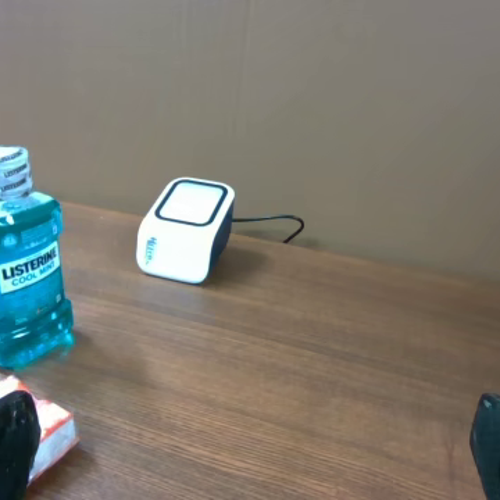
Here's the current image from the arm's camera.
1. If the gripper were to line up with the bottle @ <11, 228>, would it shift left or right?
left
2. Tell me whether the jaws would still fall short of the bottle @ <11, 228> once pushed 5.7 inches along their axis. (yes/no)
yes
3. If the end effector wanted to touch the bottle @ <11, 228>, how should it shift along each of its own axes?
left: 7.0 inches; down: 2.0 inches; forward: 9.0 inches
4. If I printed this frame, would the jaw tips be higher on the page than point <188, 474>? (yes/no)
yes
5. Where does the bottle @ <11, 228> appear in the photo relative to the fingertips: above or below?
above
